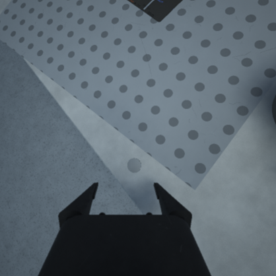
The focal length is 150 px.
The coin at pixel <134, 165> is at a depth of eight inches.
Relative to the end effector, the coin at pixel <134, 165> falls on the right.
